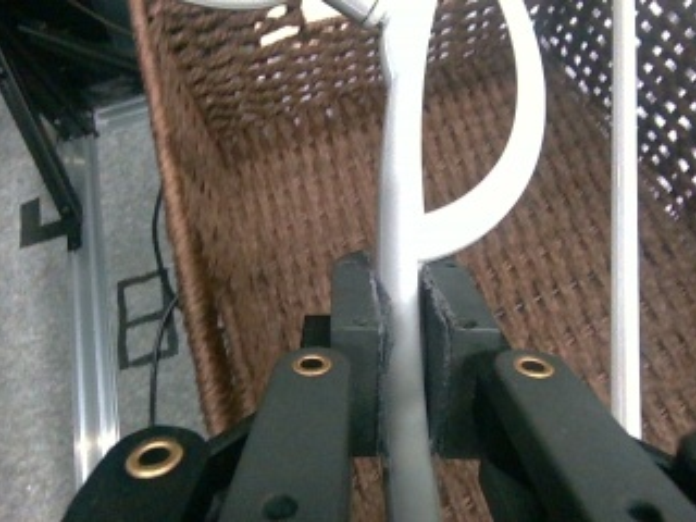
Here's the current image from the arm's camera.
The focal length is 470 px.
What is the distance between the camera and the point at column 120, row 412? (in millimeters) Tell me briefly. Estimated at 928 mm.
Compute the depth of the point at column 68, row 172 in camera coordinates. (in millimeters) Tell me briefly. 1174 mm, roughly.
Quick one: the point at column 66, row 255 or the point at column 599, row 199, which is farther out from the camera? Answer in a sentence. The more distant is the point at column 66, row 255.
